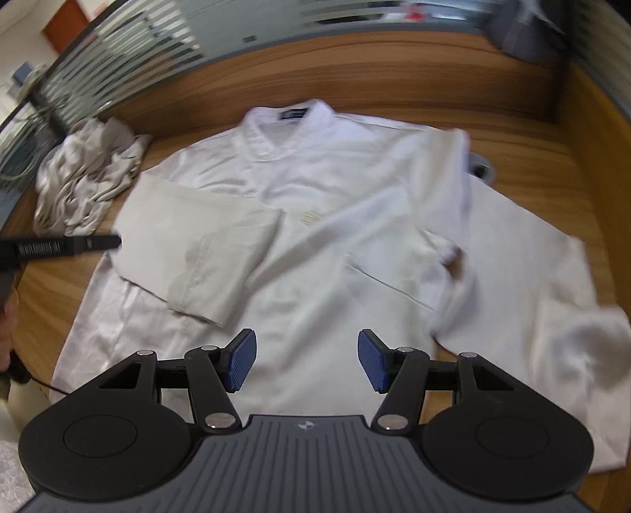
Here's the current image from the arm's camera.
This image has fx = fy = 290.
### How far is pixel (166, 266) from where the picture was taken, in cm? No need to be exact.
36cm

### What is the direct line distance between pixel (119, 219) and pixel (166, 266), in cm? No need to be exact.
20cm

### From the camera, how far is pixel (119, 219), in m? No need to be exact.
0.46m

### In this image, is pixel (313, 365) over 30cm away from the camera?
no

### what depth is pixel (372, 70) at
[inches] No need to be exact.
14in

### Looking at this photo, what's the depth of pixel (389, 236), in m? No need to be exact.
0.27m

